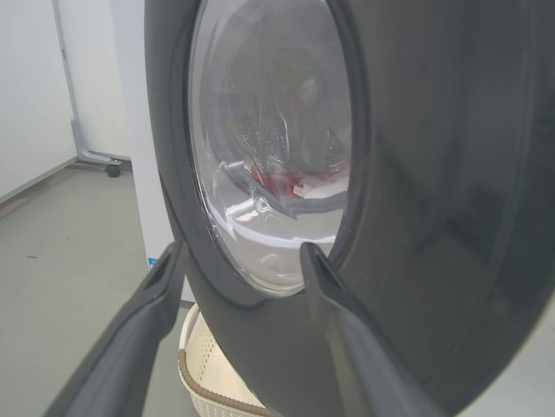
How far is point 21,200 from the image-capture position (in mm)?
926

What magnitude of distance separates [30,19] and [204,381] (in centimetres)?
117.2

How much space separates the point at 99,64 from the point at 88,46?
0.206ft

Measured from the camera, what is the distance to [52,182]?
1.061 metres

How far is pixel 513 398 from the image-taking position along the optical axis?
54.7 cm

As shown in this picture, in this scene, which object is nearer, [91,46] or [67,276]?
[67,276]

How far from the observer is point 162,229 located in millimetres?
531

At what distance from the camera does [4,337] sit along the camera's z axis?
499 mm

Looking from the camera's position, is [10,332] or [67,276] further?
[67,276]

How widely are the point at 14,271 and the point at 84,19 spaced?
32.79 inches

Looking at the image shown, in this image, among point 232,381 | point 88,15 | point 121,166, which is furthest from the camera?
point 121,166

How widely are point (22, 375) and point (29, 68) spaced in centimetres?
92.8

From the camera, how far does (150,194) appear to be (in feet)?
1.625

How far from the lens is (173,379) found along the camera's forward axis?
0.492 meters

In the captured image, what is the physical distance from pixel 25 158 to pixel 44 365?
0.761 m

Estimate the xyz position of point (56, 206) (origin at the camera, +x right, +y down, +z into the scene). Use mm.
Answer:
(-789, -9, 926)

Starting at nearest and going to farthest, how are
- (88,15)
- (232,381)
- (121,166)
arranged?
(232,381), (88,15), (121,166)

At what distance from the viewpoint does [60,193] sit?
39.45 inches

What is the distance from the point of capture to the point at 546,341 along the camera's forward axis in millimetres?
679

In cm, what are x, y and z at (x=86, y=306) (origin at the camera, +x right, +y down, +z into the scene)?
(-44.4, 22.9, 59.8)

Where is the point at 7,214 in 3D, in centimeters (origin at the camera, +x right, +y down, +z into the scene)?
(-92.0, 1.5, 85.0)

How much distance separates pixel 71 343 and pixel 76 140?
2.954 ft
